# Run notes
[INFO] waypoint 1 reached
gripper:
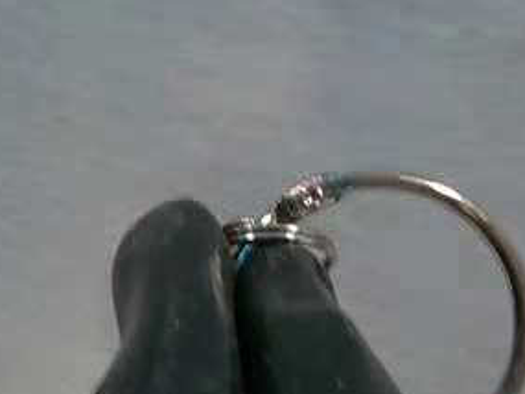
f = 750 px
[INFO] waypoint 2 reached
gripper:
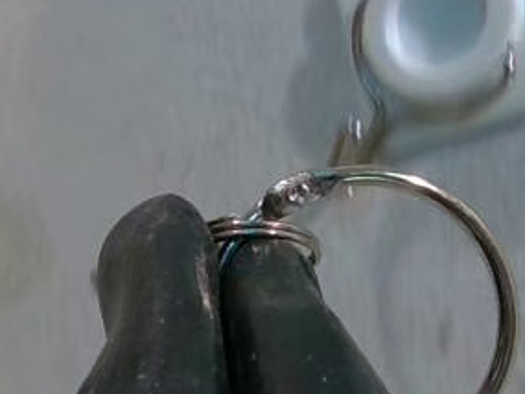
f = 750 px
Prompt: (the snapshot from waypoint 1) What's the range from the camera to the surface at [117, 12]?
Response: 13.7 cm

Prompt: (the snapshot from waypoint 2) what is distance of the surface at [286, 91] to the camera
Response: 17.0 cm

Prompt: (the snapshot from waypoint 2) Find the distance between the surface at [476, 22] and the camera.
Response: 14.3 cm

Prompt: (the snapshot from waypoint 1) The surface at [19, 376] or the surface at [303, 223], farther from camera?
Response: The surface at [19, 376]

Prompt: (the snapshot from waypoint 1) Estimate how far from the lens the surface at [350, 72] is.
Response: 12.6 cm

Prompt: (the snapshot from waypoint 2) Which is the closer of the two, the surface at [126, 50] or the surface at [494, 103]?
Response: The surface at [494, 103]

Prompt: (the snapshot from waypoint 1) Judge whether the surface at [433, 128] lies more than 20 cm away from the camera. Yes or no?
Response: No

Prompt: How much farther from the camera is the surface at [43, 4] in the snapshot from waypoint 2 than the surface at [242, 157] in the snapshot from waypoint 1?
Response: 8.2 cm

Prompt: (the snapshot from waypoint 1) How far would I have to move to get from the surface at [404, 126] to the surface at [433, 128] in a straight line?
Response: 0.5 cm

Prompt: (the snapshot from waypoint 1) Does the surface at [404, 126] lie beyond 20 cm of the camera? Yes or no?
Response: No

